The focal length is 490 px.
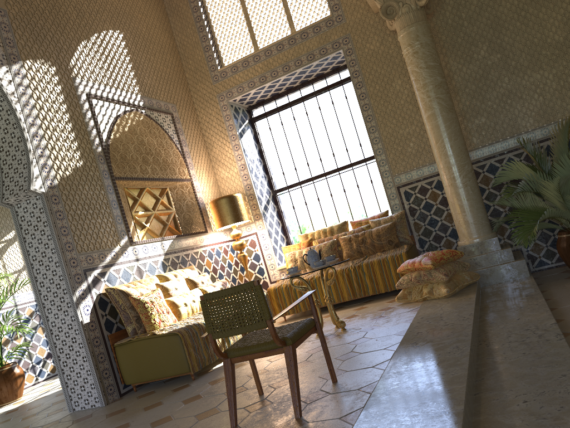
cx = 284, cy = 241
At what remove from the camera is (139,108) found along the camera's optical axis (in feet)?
31.4

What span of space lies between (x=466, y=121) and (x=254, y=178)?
4687 mm

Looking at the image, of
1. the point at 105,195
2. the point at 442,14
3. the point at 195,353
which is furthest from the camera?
the point at 442,14

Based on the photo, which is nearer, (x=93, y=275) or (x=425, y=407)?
(x=425, y=407)

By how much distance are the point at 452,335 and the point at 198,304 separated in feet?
14.2

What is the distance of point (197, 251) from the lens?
10.00m

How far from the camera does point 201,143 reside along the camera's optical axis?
11362 mm

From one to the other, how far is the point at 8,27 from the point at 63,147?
72.5 inches

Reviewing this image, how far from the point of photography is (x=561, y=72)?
8698mm

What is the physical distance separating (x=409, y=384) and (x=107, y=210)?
5.76m

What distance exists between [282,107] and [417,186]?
3923 mm

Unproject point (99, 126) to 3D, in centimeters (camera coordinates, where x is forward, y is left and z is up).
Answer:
(839, 315, 195)

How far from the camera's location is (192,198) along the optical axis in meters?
10.5

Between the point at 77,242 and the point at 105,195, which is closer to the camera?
the point at 77,242

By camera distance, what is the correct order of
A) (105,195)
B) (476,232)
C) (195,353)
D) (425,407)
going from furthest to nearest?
(476,232) → (105,195) → (195,353) → (425,407)

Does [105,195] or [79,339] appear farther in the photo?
[105,195]

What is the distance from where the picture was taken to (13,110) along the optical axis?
270 inches

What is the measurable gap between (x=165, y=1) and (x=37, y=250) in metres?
7.36

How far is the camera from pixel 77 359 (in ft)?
22.9

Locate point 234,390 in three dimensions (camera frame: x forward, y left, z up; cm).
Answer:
(449, 46, -136)

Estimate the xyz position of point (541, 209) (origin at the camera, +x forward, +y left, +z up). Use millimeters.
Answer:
(7438, -3869, 479)

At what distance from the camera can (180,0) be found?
37.5 ft

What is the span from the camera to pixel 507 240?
30.5ft
